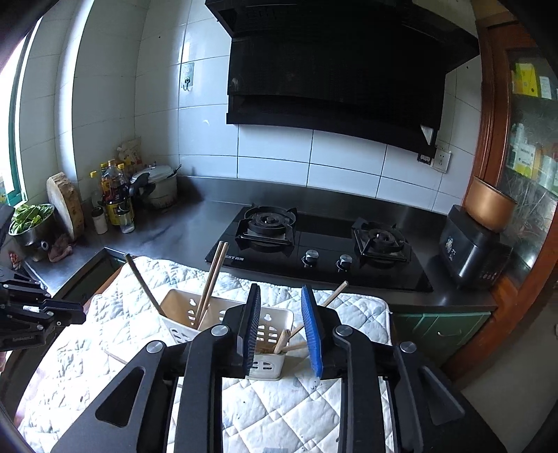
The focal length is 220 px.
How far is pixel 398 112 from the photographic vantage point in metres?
0.647

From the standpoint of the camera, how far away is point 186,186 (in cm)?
103.2

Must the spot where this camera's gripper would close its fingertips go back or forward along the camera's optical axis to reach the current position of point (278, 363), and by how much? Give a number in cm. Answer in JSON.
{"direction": "forward", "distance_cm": 16.3}

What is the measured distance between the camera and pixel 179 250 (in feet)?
2.227

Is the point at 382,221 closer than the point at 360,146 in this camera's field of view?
No

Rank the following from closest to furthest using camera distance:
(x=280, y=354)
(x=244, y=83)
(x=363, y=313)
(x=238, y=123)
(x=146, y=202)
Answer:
(x=280, y=354)
(x=363, y=313)
(x=244, y=83)
(x=238, y=123)
(x=146, y=202)

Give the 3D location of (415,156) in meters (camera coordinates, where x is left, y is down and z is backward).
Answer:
(-0.633, -0.370, -0.793)

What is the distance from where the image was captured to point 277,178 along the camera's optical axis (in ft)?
3.201

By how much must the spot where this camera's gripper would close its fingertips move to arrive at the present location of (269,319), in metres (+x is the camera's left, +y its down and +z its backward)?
(0.015, 0.091, -0.186)

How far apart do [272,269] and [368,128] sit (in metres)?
0.658

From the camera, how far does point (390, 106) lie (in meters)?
0.643

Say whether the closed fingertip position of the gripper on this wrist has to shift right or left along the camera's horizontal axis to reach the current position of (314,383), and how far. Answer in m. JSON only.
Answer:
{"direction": "right", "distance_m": 0.065}

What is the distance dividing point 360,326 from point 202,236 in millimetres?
611

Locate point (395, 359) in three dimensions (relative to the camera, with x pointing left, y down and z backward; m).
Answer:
(-0.045, 0.046, -0.063)

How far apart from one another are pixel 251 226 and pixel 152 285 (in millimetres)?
399

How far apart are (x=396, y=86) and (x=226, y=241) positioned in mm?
891

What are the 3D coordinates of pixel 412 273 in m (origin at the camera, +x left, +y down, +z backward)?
(-0.474, 0.127, -0.646)

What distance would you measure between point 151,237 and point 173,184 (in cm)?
32.4

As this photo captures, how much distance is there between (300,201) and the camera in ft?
3.233

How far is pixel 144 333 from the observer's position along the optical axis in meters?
0.369

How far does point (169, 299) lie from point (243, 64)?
856 millimetres

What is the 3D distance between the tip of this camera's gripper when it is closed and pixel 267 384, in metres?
0.297

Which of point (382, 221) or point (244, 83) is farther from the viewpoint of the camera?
point (382, 221)

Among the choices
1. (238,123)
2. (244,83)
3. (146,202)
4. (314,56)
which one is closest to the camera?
(314,56)

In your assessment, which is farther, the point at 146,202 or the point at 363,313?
the point at 146,202

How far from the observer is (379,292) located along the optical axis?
574 millimetres

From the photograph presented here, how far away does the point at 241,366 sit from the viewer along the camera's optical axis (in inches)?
2.61
